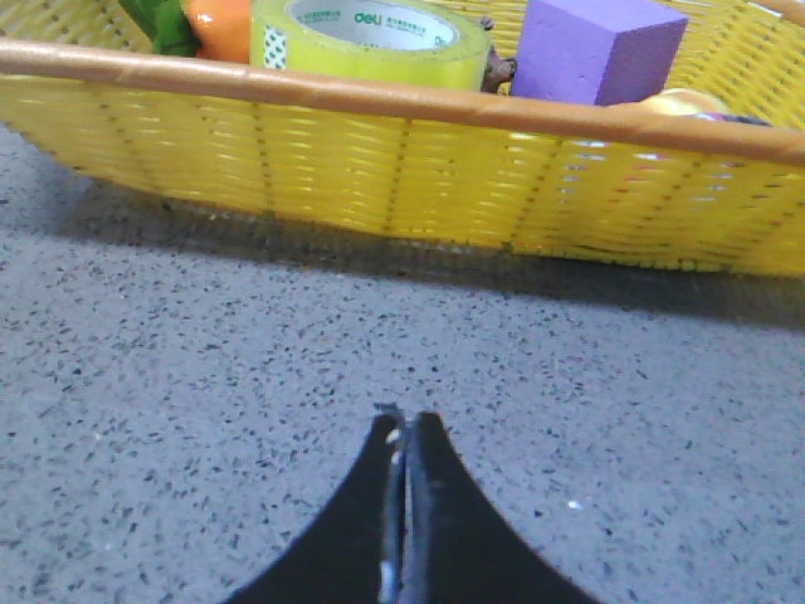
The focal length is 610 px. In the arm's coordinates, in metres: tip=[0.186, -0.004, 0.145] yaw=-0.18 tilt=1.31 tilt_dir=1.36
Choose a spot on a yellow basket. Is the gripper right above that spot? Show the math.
Yellow basket: at (415, 165)
Where the gripper would land: (390, 578)
Error right in the picture ≈ 0.002 m
Error up in the picture ≈ 0.104 m
Picture right, in the arm's axes = (cos(yaw), sin(yaw)) = (cos(-0.18), sin(-0.18)) = (0.984, -0.179)
Picture up, in the arm's axes = (-sin(yaw), cos(yaw)) = (0.179, 0.984)
Move = error right · picture right + error up · picture up = 0.002 · (0.984, -0.179) + 0.104 · (0.179, 0.984) = (0.021, 0.102) m
Target = tip + move = (0.186, -0.004) + (0.021, 0.102) = (0.207, 0.098) m
Distance to move = √(0.021² + 0.102²) = 0.104 m
Lined up (within 0.02 m)? 0.104 ≥ 0.02, so no
